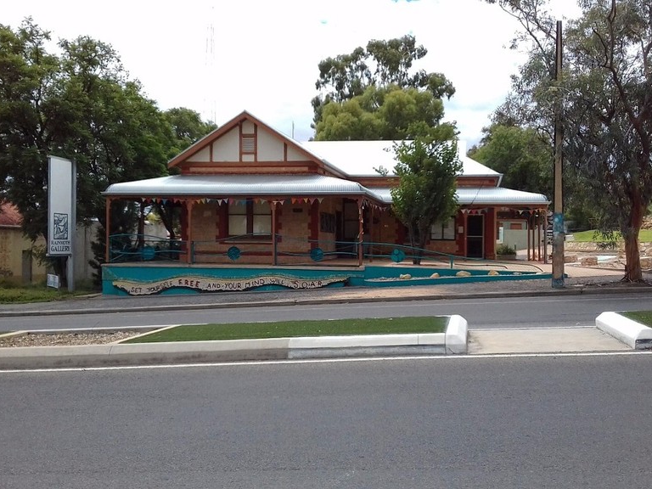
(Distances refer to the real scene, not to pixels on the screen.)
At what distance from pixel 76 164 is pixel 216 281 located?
8.08 m

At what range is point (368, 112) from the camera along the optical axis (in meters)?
53.0

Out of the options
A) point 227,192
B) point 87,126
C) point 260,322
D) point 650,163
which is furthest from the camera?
point 87,126

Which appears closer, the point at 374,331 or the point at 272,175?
the point at 374,331

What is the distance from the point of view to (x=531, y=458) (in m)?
5.51

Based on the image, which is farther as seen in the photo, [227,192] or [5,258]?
[5,258]

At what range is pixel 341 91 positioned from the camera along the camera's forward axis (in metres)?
62.2

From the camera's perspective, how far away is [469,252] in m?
29.0

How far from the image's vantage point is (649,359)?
853 centimetres

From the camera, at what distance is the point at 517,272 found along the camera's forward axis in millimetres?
22527

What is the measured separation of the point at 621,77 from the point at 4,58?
21.5m

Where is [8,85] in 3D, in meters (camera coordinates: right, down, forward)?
(-12.02, -6.02, 26.58)

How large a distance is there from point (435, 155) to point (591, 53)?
6.81 m

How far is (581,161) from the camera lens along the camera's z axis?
18168 millimetres

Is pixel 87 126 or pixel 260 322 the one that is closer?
pixel 260 322

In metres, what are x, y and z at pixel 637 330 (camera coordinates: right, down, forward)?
(4.31, 1.19, 9.47)

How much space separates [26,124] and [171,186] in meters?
7.15

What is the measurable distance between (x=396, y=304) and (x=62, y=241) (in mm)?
13029

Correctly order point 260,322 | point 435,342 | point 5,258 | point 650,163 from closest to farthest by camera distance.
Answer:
point 435,342 → point 260,322 → point 650,163 → point 5,258

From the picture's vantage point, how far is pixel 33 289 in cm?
2697

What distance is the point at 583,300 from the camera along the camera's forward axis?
55.2 feet

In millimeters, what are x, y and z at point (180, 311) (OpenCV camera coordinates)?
(-4126, 1891, 19806)

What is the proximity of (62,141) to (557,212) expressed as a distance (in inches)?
758
